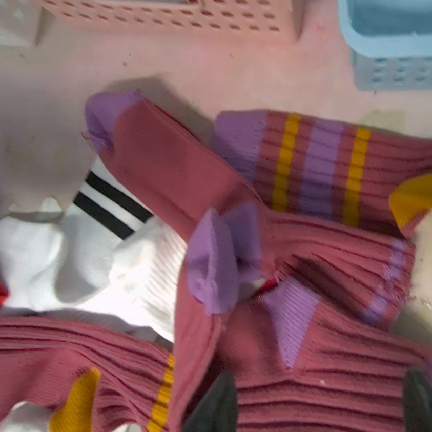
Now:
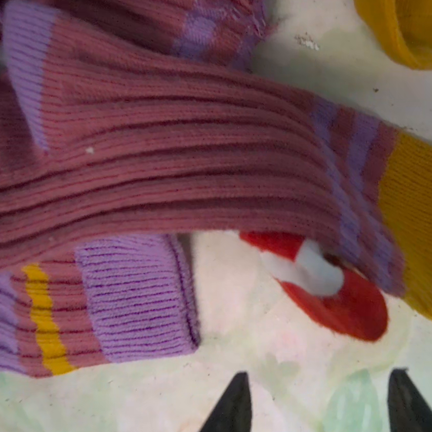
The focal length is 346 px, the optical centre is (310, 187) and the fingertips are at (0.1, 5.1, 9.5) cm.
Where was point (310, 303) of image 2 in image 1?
out of view
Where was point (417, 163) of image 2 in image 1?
out of view
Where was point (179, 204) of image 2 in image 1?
out of view
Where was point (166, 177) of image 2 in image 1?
[364, 413]
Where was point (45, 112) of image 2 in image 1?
[301, 351]
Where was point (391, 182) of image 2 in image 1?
out of view
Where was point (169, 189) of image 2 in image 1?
[368, 424]
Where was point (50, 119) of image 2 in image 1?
[303, 356]
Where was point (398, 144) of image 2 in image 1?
out of view
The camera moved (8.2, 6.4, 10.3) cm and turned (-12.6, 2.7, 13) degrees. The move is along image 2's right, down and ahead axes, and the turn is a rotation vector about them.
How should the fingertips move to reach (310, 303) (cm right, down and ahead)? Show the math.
Match in image 1: out of view, so can't triangulate
Estimated depth ≈ 10.9 cm
Right of the camera ≈ 0.0 cm
Down from the camera ≈ 3.4 cm
From the fingertips = (right, down, depth) - fingertips = (0.0, 3.4, 10.9) - (0.1, 5.1, 9.5) = (-0.1, -1.7, 1.4) cm
Between the fingers? no
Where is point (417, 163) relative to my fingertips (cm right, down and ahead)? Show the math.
Match in image 1: out of view, so can't triangulate
Estimated depth ≈ 15.1 cm
Right of the camera = (x - centre x) * depth / focal length = (417 - 310) * 15.1 / 346 = 4.7 cm
Down from the camera = (y - centre y) * depth / focal length = (163 - 187) * 15.1 / 346 = -1.0 cm
From the fingertips = (right, down, depth) - fingertips = (4.7, -1.0, 15.1) - (0.1, 5.1, 9.5) = (4.6, -6.1, 5.6) cm
Between the fingers? no
